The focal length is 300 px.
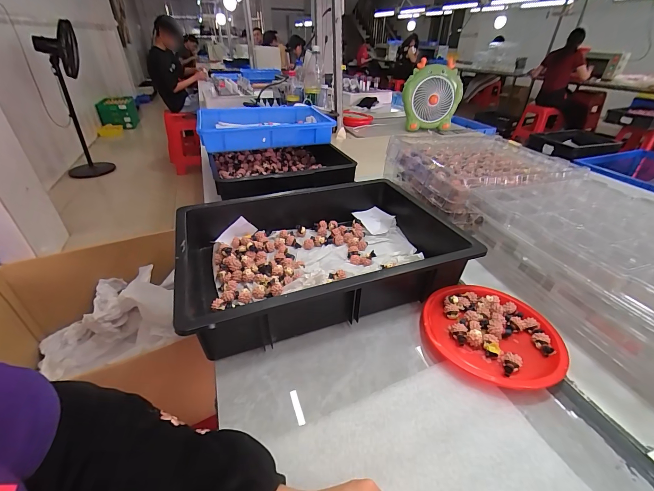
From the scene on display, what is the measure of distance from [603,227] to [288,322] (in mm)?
484

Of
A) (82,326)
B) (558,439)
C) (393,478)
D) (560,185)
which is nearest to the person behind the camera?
(393,478)

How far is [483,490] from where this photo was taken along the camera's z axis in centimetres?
29.0

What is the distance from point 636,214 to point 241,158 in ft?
3.073

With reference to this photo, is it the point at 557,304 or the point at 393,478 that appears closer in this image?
the point at 393,478

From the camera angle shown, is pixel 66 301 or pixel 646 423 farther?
pixel 66 301

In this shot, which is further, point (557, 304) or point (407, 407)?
point (557, 304)

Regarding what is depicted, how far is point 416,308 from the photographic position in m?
0.494

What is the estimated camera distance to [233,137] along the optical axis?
31.18 inches

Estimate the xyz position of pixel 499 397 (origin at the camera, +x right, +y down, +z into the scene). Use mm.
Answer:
(208, 184, 367)

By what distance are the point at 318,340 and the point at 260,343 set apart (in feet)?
0.267

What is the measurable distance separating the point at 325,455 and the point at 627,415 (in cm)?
36.4

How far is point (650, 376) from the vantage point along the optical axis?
37.4cm

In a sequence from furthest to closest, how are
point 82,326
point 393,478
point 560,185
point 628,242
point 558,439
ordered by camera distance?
point 82,326
point 560,185
point 628,242
point 558,439
point 393,478

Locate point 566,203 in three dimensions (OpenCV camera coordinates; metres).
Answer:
(0.408, -0.071, 0.519)

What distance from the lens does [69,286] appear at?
714 mm

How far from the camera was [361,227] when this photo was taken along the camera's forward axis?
26.09 inches

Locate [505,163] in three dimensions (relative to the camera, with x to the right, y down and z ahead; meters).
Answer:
(0.415, -0.190, 0.708)

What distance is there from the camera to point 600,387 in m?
0.392

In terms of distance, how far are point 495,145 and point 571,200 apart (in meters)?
0.347

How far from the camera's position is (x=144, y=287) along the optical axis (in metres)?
0.694

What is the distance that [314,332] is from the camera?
44.6cm

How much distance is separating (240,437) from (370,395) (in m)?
0.156
